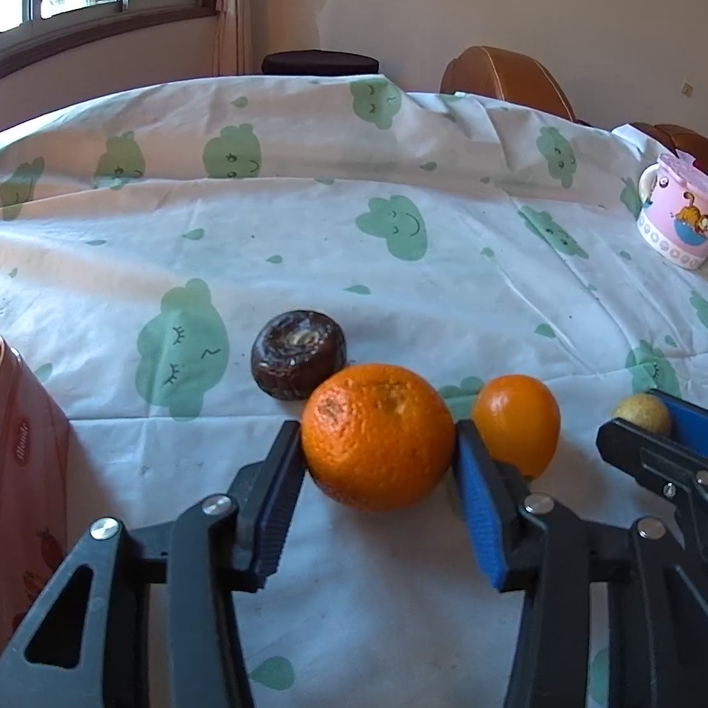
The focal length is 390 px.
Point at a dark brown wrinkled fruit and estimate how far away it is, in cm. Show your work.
Position in the image: (302, 345)
Edge pixels: (258, 384), (333, 321)
Size in pixels = sqrt((333 - 258)**2 + (384 - 321)**2) = 98 px
True size ~ 3.7 cm
Distance from the camera = focal length * true size / size in pixels = 390 * 3.7 / 98 = 14.7 cm
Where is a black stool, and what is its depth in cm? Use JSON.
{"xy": [292, 63], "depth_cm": 152.8}
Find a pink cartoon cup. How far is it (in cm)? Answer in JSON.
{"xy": [685, 216], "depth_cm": 26.4}
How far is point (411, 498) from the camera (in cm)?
10.2
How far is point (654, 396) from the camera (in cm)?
12.8
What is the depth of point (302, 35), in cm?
181.6
